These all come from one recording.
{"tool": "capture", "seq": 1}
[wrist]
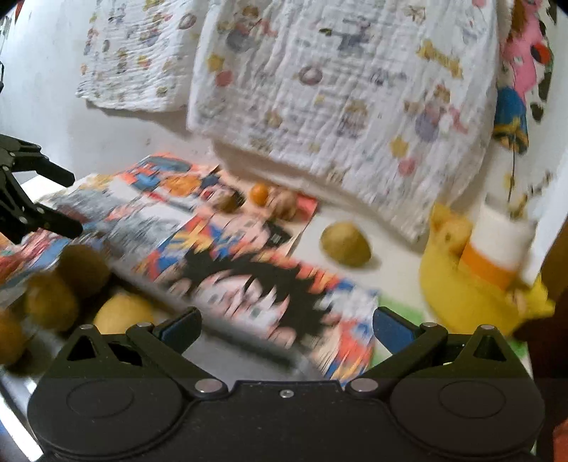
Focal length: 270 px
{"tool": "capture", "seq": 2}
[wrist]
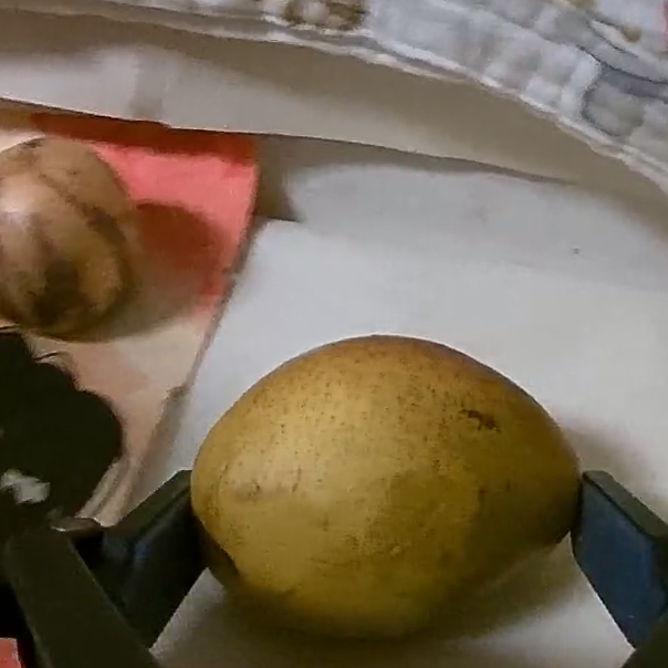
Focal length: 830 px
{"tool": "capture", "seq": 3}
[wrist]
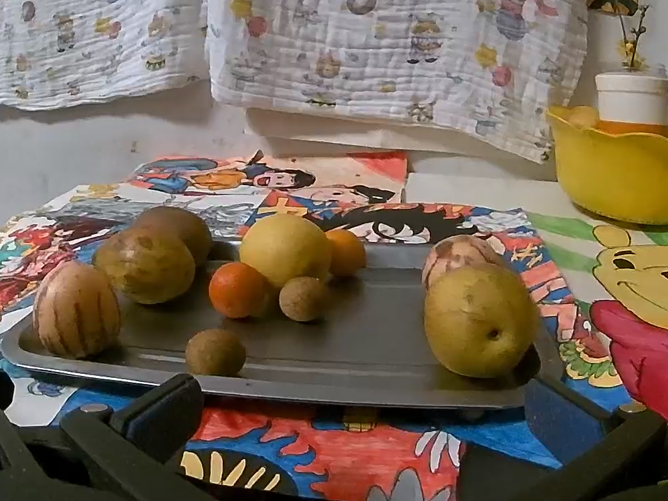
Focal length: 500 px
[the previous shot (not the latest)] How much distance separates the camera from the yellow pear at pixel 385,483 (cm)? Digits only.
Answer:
11.3
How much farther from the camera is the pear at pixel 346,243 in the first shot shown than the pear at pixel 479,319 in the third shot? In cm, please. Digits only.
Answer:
12.0
